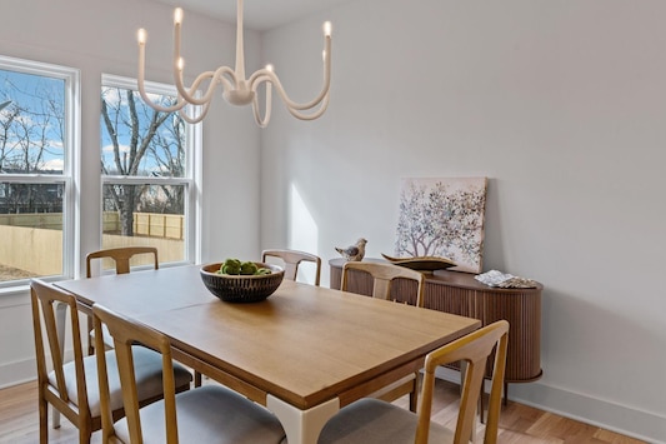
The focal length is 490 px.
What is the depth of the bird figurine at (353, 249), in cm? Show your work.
Endpoints: (336, 251), (367, 240)
True span: about 22.7 cm
Apparent span = sqrt((367 - 336)^2 + (251 - 240)^2) = 33 px
Depth = focal length * true span / apparent span = 490 * 22.7 / 33 = 337.1 cm
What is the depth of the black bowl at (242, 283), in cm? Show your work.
Endpoints: (200, 278), (284, 277)
True span: about 36.0 cm
Apparent span = sqrt((284 - 200)^2 + (278 - 277)^2) = 84 px
Depth = focal length * true span / apparent span = 490 * 36.0 / 84 = 210.0 cm
